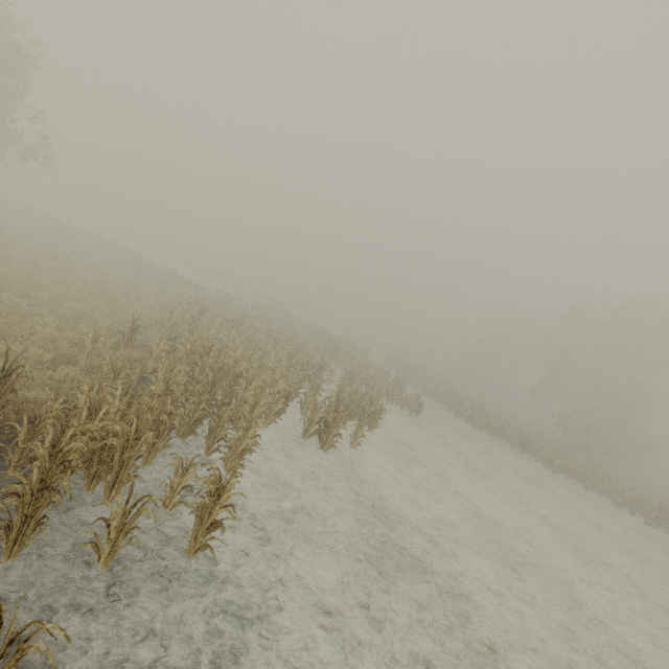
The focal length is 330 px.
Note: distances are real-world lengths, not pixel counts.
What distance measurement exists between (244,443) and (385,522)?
4785mm

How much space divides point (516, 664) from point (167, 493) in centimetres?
789

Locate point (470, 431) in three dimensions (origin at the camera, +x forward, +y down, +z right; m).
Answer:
(27.31, 7.90, 11.14)

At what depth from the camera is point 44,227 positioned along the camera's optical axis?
30.1 metres

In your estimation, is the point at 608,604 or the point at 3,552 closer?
the point at 3,552

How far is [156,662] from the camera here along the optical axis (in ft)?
13.8

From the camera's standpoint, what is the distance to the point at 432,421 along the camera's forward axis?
2447cm

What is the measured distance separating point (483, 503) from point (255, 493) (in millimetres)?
10589

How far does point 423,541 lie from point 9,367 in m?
10.4

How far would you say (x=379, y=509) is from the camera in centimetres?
1009

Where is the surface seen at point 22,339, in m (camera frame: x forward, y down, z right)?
(9.62, 0.14, -8.98)

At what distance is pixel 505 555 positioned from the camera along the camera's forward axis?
10.7 meters

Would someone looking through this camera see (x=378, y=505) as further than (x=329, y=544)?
Yes

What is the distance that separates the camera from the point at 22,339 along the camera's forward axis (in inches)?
379

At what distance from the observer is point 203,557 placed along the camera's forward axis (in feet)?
19.3

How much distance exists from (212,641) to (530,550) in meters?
11.7

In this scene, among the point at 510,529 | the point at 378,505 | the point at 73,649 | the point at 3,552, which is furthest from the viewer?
the point at 510,529

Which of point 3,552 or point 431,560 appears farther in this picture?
point 431,560

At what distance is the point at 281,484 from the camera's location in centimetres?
903

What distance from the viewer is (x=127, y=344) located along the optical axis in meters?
11.7

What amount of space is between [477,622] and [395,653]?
9.03ft

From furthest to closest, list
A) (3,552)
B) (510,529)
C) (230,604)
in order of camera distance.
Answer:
1. (510,529)
2. (230,604)
3. (3,552)

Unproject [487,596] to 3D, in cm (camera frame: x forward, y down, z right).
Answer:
(842, 659, 386)
